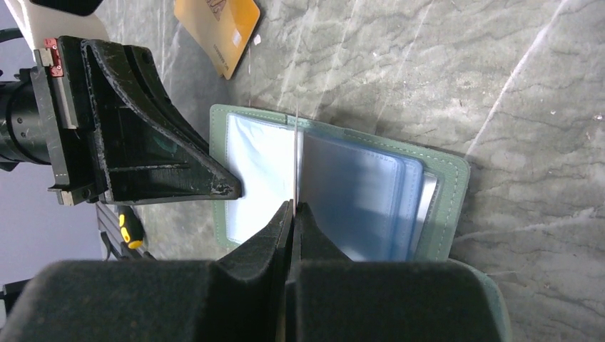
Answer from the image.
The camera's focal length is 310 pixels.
<question>Between the point at (513, 70) and the point at (46, 88), which is further from where the shot was taken?</question>
<answer>the point at (46, 88)</answer>
<question>Estimate the distance between the camera and the point at (327, 85). Use mm.</question>
<answer>156 mm</answer>
<question>Between the point at (311, 177) and the point at (416, 121), which is nearer the lens?</question>
<answer>the point at (416, 121)</answer>
<question>Along the viewing direction, how far away is the point at (587, 50)? Use mm.</question>
<answer>87 mm</answer>
<question>For the log: distance between the point at (311, 177) and the point at (513, 70)? Use mm.</question>
<answer>100 mm</answer>
<question>In three-dimensional space, how far apart are the point at (46, 88) and the point at (587, 50)? Use mm.</question>
<answer>237 mm</answer>
